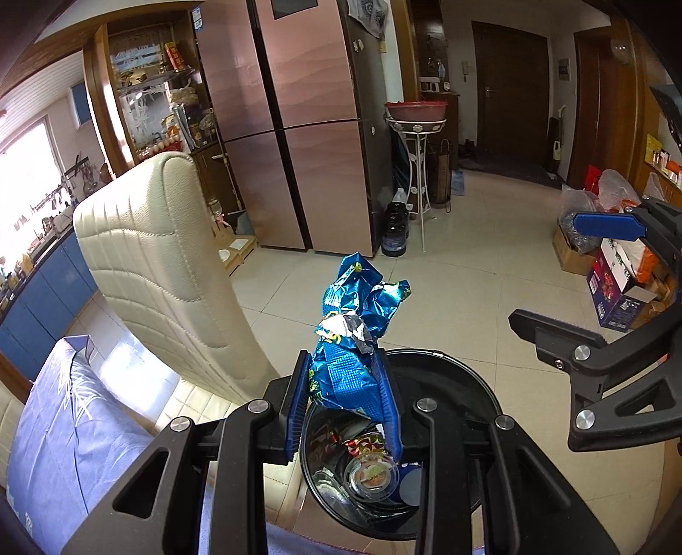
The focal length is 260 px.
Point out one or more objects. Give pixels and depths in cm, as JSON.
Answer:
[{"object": "wrapper", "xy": [356, 342], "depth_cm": 10.8}]

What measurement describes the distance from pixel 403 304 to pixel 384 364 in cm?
117.6

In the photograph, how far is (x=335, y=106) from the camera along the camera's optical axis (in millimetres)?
931

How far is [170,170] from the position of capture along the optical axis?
15.3 cm

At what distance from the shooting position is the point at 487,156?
2.755 metres

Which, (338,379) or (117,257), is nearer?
(338,379)

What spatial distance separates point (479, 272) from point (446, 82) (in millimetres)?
2196

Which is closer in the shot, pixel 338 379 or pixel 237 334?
pixel 338 379

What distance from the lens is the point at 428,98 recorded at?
1.970 meters

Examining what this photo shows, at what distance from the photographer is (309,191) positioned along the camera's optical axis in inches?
51.45

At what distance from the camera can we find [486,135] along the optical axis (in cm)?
265.5

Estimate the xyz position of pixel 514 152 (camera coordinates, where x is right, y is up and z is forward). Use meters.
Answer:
(2.362, 1.877, 2.618)

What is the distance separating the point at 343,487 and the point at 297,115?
1329mm

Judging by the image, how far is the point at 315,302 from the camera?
133.9cm

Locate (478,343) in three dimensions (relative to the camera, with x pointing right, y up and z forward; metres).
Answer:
(0.602, -0.231, 1.025)

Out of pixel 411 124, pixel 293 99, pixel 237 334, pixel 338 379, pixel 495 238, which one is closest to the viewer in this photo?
pixel 338 379

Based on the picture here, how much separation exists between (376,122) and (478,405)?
1.383 meters

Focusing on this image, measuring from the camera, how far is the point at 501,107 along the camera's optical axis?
228.2 centimetres
